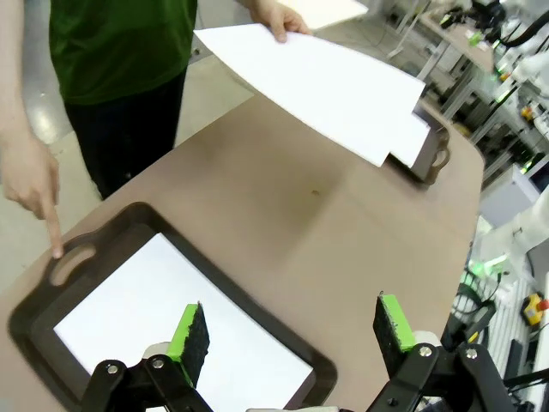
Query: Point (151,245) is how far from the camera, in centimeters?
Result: approximately 42.3 centimeters
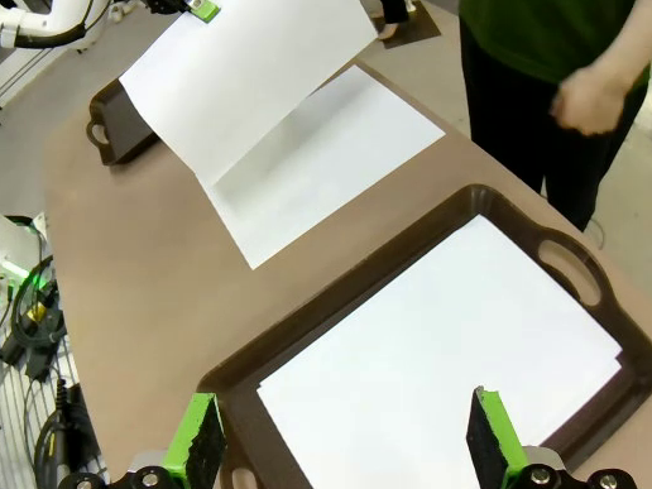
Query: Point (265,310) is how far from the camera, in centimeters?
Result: approximately 50.5 centimeters
